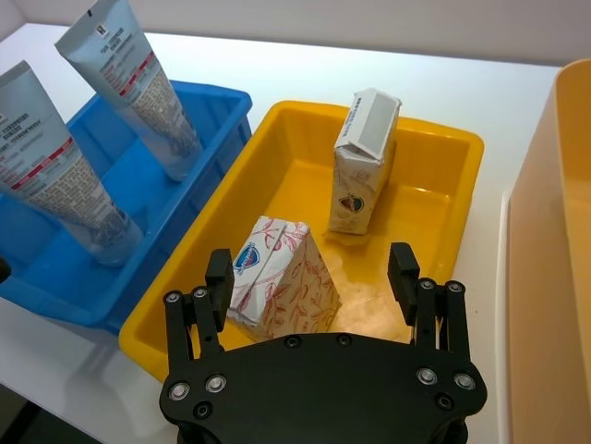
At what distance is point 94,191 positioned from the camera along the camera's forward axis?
0.280 m

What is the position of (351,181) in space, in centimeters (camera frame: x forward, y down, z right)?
(25.6, -2.8, 3.9)

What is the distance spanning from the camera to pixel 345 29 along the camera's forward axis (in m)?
0.476

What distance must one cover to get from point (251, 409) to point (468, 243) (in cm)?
26.4

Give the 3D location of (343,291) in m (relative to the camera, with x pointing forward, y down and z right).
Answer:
(0.295, 0.057, 0.038)

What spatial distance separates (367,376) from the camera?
108 mm

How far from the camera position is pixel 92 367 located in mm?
296

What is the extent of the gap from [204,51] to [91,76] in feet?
1.066

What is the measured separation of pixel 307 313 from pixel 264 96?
0.313 m

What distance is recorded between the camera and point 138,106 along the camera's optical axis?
0.298 m

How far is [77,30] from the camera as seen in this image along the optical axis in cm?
24.3

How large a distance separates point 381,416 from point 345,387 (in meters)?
0.013

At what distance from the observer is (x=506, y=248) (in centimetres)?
29.8

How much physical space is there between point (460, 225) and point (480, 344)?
96mm

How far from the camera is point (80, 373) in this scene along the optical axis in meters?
0.295

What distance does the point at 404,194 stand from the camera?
336 mm

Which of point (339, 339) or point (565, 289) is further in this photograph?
point (565, 289)

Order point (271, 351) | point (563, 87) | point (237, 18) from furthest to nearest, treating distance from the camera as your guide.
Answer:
point (237, 18) → point (563, 87) → point (271, 351)

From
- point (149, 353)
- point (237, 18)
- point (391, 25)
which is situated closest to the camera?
point (149, 353)

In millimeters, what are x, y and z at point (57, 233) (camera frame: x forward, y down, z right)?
(378, 13, -251)

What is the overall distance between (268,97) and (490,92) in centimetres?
25.8

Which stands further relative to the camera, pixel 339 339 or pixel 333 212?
pixel 333 212

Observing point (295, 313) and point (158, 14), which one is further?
point (158, 14)
